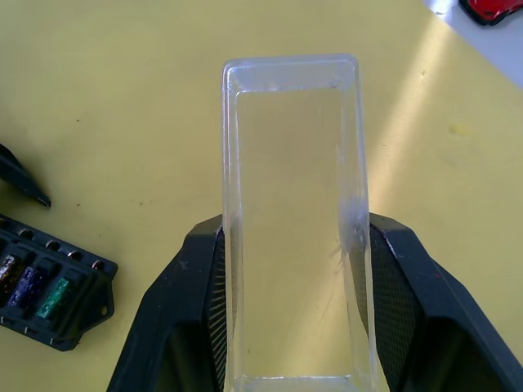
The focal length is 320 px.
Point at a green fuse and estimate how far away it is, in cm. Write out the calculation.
Pixel: (59, 296)
Endpoints: (44, 317), (69, 281)
Size in pixels = √((69 - 44)² + (317 - 281)²) = 44 px
True size ≈ 2.1 cm
Depth = focal length × true size / size in pixels = 320 × 2.1 / 44 = 15.3 cm
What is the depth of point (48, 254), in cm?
16.9
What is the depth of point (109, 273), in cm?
18.0
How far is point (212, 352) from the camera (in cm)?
6.2
